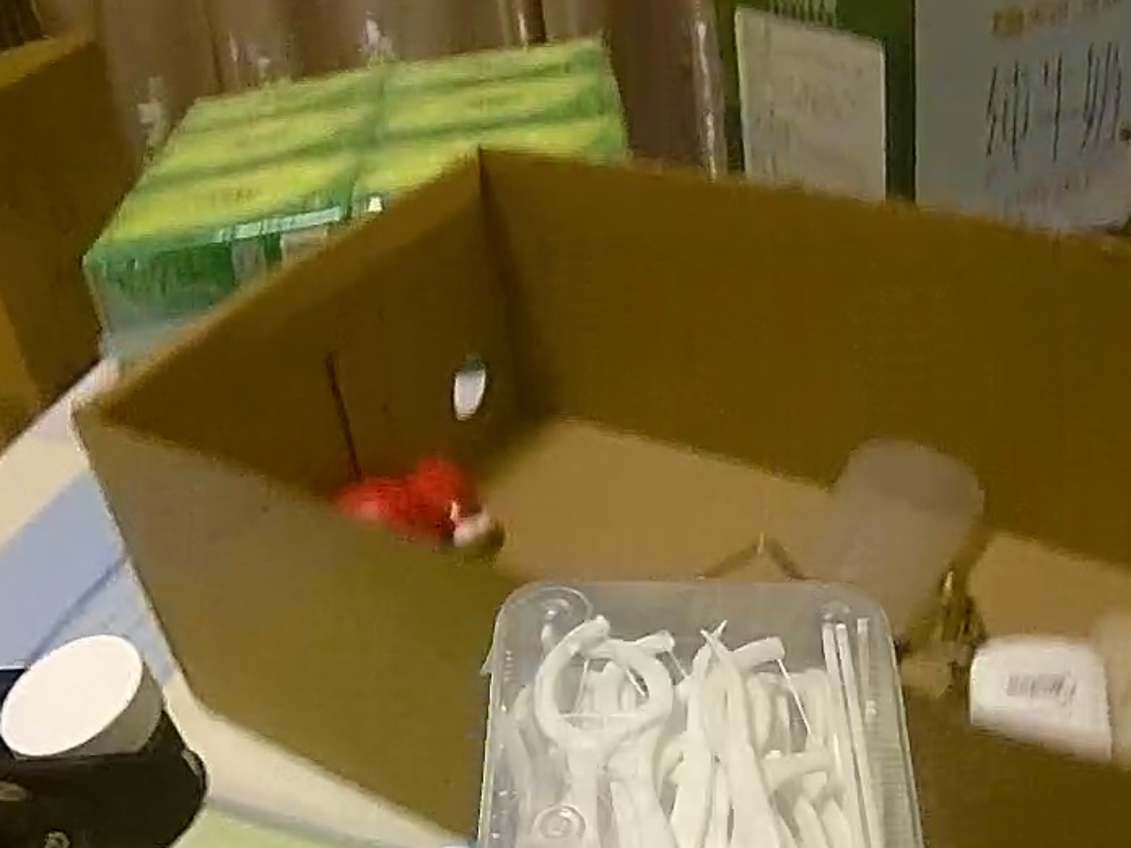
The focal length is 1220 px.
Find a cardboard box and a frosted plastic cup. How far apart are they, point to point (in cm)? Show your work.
Cardboard box: at (687, 345), depth ≈ 47.8 cm
Frosted plastic cup: at (905, 508), depth ≈ 43.9 cm
Offset across the image ≈ 10.4 cm
Depth offset = 47.8 - 43.9 = 3.9 cm
Straight-line distance = sqrt(offset across the image^2 + depth offset^2) = sqrt(10.4^2 + 3.9^2) = 11.1 cm
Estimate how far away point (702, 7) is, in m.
1.366
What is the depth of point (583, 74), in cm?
64.4
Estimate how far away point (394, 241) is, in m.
0.437
